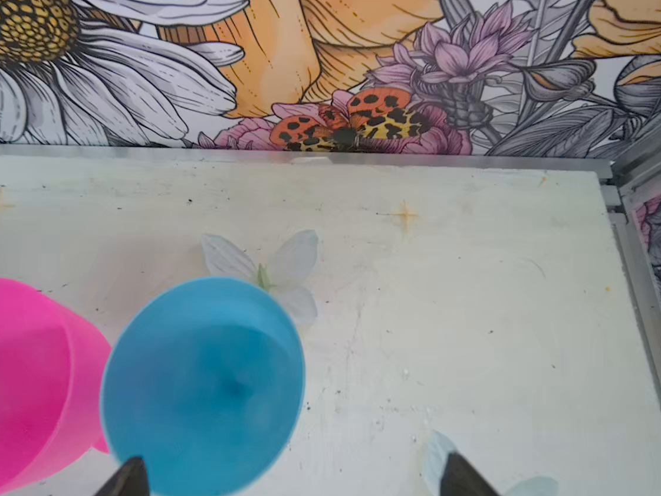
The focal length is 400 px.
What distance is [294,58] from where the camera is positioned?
0.305 m

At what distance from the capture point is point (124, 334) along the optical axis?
0.158 meters

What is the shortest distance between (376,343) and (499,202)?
0.181 meters

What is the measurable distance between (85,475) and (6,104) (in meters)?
0.300

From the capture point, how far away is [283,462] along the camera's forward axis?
0.300 m

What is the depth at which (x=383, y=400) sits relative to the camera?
32.6 centimetres

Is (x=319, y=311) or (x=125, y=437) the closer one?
(x=125, y=437)

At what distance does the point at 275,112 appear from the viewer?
0.360 meters

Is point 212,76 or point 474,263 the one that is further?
point 474,263

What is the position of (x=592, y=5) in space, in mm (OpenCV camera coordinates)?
(173, -151, 284)

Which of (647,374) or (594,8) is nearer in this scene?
(594,8)

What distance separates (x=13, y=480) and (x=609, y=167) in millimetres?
547

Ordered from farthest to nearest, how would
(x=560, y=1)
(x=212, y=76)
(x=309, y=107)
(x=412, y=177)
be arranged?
1. (x=412, y=177)
2. (x=309, y=107)
3. (x=212, y=76)
4. (x=560, y=1)

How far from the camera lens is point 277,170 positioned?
381mm

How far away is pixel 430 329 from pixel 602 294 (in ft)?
0.544

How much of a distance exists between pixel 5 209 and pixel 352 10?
33.7 centimetres

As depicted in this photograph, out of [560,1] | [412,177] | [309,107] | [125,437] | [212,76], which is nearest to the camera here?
[125,437]

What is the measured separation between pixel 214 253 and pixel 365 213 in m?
0.144

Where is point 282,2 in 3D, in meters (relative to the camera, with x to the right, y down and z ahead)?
(-0.033, -0.152, 0.261)

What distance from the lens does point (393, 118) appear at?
37.8 cm

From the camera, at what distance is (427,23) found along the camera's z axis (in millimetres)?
287

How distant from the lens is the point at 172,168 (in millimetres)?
366

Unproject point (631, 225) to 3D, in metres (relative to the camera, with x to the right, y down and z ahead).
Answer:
(0.307, -0.021, 0.440)
